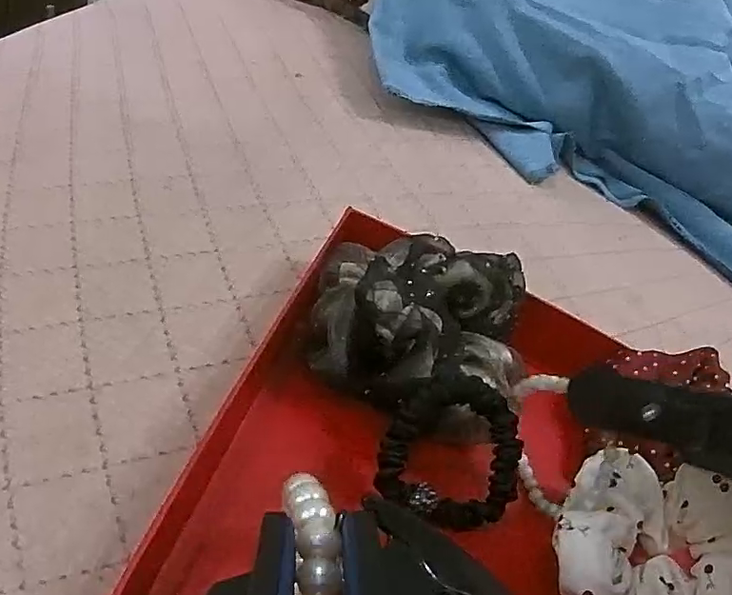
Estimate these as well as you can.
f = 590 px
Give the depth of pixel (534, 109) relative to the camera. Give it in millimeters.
521 millimeters.
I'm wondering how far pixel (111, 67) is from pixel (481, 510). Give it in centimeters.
41.6 centimeters.
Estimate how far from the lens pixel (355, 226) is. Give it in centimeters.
27.2 centimeters.
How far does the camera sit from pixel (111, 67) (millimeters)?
410 millimeters.
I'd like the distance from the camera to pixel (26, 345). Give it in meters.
0.200 meters.
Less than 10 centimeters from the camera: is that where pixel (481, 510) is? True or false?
False.
